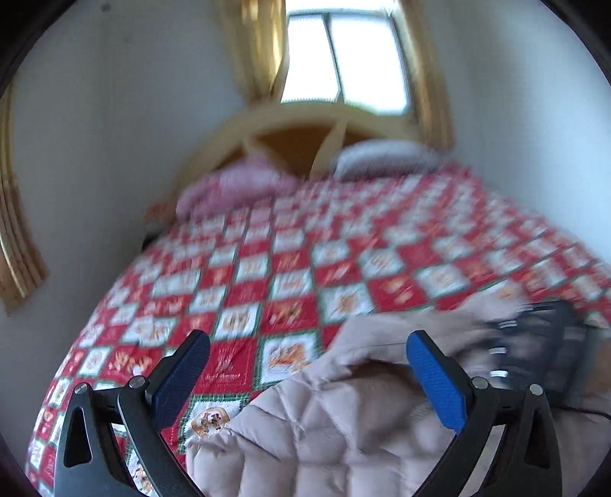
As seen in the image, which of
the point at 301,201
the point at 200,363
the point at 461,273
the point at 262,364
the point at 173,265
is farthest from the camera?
the point at 301,201

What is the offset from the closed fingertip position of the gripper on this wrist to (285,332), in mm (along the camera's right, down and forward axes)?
(-32, 69, 204)

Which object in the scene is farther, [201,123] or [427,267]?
[201,123]

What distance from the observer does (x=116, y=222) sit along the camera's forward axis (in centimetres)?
135.4

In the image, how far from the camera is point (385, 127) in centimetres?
130.2

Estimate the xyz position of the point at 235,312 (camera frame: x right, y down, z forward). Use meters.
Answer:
(-0.126, 0.090, 0.397)

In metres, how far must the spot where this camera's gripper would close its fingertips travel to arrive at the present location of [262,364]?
0.196

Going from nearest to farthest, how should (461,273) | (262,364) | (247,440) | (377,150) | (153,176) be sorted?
(247,440) < (262,364) < (461,273) < (377,150) < (153,176)

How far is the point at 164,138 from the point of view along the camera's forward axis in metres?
1.259

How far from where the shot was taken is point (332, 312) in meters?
0.360

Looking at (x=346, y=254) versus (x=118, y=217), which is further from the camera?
(x=118, y=217)

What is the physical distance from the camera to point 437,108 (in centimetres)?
117.4

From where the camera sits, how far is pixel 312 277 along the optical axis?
0.459 meters

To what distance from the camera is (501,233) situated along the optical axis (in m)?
0.476

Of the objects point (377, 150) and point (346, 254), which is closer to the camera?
point (346, 254)

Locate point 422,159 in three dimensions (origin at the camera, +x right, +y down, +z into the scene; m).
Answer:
(0.623, -0.551, 1.075)

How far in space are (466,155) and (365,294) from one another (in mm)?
1826

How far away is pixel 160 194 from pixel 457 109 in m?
2.355

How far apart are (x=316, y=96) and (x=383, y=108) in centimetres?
51.4

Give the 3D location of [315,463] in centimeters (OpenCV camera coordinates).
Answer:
(0.7, 17.6, 14.9)

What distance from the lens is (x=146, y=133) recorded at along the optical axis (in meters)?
1.208

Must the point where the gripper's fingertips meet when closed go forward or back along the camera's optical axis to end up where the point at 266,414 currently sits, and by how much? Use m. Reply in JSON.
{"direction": "forward", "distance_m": 0.067}

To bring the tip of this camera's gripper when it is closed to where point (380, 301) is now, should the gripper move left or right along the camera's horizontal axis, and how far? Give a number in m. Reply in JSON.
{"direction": "right", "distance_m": 0.119}

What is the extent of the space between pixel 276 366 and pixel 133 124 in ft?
6.221

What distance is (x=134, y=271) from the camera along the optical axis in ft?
2.155

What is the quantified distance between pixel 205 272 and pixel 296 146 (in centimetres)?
111.0

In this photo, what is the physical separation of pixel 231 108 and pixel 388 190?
1.141m
